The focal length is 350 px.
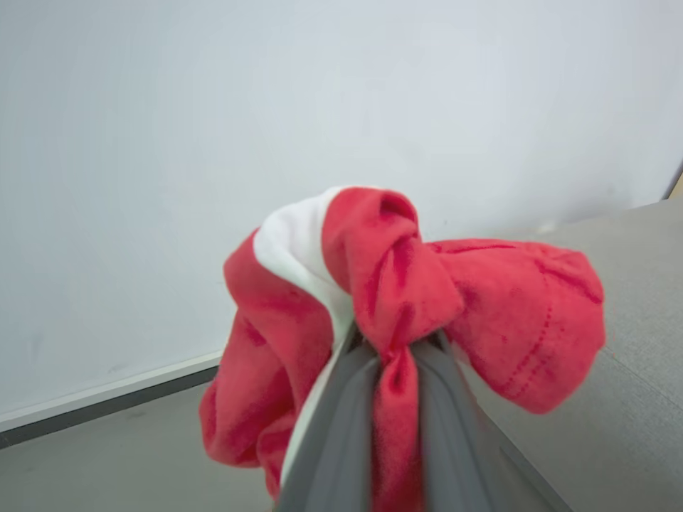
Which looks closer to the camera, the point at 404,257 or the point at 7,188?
the point at 404,257

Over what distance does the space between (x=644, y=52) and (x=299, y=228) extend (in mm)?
1181

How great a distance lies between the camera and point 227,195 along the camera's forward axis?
0.567 meters

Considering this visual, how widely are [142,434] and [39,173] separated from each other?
0.452 m

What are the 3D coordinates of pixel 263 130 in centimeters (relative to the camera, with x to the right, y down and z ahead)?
(-11.3, -18.6, 53.9)

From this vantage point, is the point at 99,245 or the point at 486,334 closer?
the point at 486,334

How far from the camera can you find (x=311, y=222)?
0.101m

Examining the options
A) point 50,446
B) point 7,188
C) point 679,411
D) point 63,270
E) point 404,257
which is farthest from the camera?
point 50,446

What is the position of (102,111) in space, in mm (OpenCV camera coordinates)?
(-285, -174, 450)

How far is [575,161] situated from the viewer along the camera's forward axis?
0.914 meters

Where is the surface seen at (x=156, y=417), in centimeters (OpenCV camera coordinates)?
(-33.8, 29.7, 65.9)

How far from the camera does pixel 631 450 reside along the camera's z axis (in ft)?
1.141

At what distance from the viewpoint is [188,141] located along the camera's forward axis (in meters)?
0.505

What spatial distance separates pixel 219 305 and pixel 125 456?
291 mm

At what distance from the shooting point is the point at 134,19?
1.373 feet

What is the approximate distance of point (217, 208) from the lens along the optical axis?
56.9 centimetres

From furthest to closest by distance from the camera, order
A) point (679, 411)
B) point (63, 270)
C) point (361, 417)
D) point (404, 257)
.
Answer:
point (63, 270) → point (679, 411) → point (404, 257) → point (361, 417)

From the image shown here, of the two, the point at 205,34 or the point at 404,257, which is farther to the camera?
the point at 205,34

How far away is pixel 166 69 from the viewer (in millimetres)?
456

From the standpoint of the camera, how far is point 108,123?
45.8 centimetres

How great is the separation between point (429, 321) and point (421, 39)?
619mm

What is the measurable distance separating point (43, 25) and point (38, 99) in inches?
3.04

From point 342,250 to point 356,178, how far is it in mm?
574
